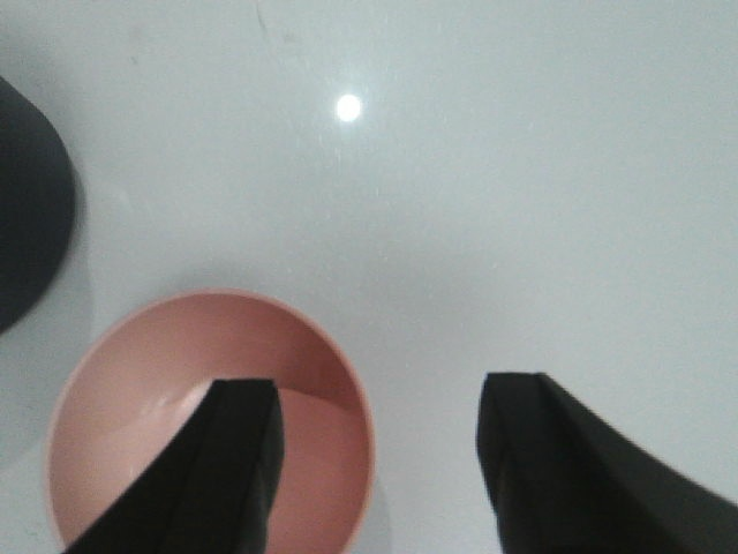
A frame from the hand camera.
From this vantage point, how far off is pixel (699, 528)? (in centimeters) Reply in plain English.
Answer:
Close to 6.5 centimeters.
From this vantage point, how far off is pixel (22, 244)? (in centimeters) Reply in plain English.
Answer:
Close to 26.1 centimeters.
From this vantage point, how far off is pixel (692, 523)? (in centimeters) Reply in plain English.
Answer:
Close to 6.6 centimeters.
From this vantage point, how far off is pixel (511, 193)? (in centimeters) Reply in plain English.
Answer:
Close to 30.2 centimeters.
